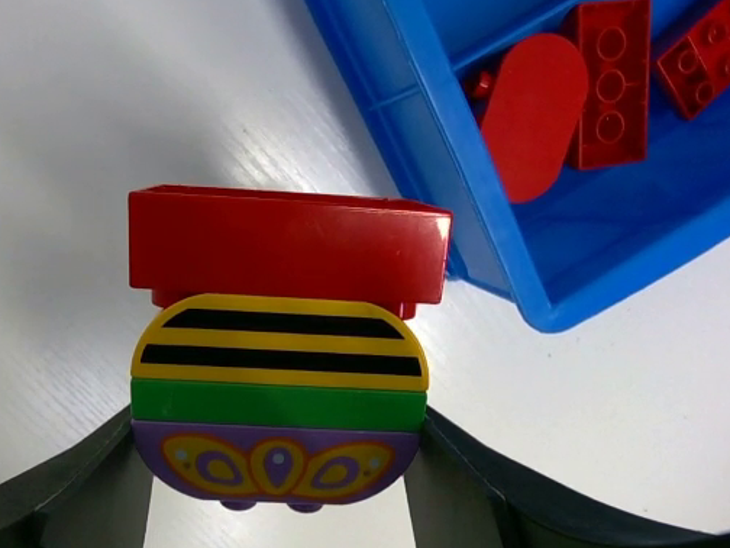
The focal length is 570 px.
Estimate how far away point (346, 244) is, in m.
0.112
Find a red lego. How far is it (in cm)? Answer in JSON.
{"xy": [197, 239], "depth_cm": 11.1}
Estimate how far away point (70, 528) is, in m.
0.082
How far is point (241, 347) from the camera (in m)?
0.117
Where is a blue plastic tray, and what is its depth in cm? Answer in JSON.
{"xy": [564, 254], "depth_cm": 20.9}
